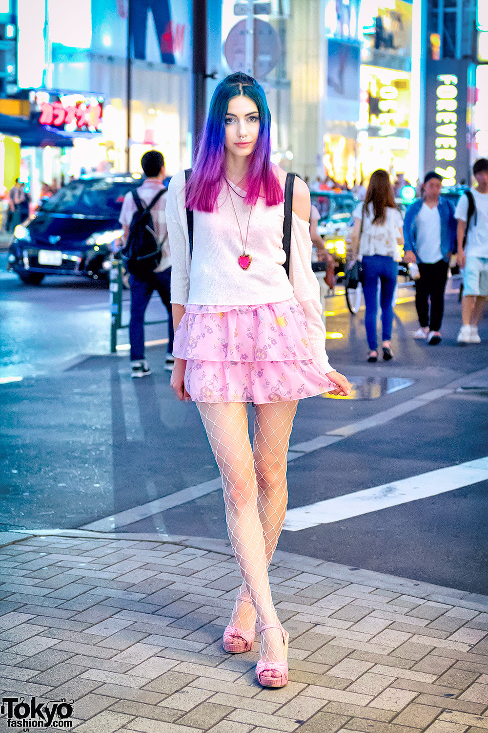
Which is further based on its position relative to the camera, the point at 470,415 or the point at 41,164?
the point at 41,164

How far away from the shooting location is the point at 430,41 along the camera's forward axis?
71.8 meters

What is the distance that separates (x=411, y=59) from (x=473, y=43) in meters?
9.83

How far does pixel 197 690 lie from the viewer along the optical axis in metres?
3.20

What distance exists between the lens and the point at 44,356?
11.0m

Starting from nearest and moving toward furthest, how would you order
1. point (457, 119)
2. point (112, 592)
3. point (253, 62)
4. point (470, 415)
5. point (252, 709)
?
point (252, 709), point (112, 592), point (470, 415), point (253, 62), point (457, 119)

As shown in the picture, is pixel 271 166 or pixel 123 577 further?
pixel 123 577

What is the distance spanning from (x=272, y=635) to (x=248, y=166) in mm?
1511

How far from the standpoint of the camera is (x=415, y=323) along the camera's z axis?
13.9 m

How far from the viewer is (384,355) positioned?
10602 mm

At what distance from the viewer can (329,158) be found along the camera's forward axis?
174 feet

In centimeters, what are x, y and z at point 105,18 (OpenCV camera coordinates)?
(-553, -1383, 4150)

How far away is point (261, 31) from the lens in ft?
41.5

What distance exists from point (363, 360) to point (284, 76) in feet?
139

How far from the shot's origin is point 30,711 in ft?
10.1

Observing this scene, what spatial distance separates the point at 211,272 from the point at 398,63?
64368 millimetres

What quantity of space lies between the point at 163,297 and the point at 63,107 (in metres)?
23.5

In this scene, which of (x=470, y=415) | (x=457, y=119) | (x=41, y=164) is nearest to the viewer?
(x=470, y=415)

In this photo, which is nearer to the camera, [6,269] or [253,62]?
[253,62]

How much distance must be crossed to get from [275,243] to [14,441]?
412 cm

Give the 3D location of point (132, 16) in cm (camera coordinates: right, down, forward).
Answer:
(-458, -1440, 4297)

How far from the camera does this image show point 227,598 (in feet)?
13.2

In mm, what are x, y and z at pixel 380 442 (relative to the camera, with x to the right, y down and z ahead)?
(924, 514, 7059)
